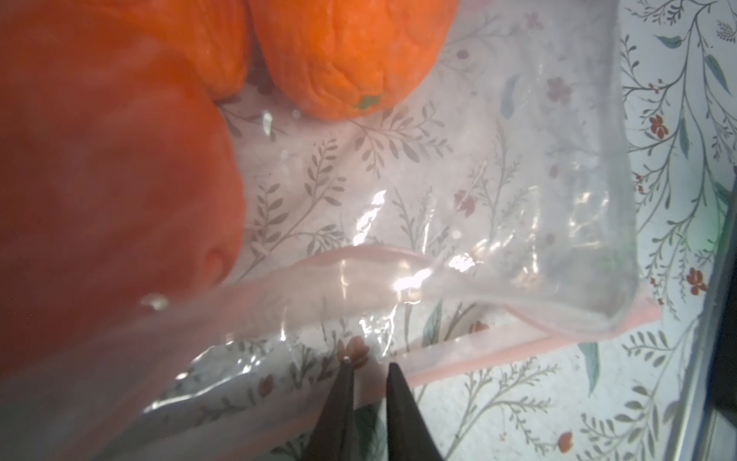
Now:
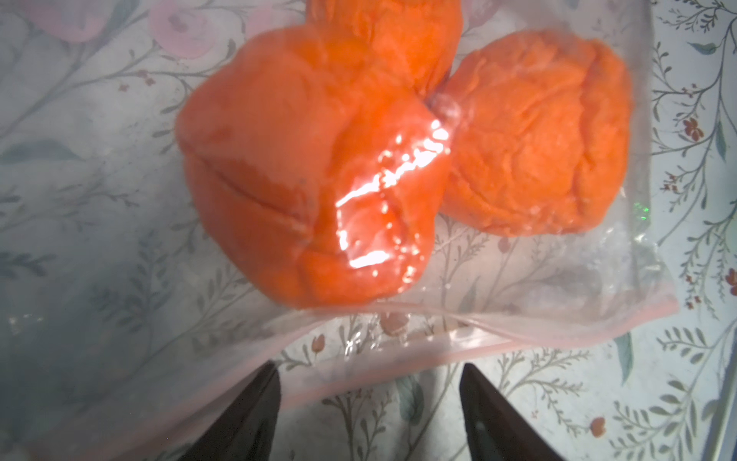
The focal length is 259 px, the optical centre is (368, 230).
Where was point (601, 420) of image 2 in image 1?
[568, 434]
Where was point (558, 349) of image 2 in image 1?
[526, 365]
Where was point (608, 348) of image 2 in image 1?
[575, 359]
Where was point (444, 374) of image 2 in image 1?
hidden
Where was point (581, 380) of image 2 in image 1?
[549, 396]
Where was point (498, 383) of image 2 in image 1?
[464, 408]
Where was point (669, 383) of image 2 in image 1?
[633, 389]
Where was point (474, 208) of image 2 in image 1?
moved
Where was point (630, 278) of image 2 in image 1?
[597, 284]
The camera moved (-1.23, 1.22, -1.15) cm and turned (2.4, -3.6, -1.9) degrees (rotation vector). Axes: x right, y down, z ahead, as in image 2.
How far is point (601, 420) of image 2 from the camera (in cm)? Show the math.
In image 1: (568, 434)
Lens distortion: small, but non-square pixels can throw off triangulation
Estimated depth: about 11.7 cm
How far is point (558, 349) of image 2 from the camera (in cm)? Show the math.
In image 1: (526, 365)
Lens distortion: small, but non-square pixels can throw off triangulation
Estimated depth: about 12.0 cm
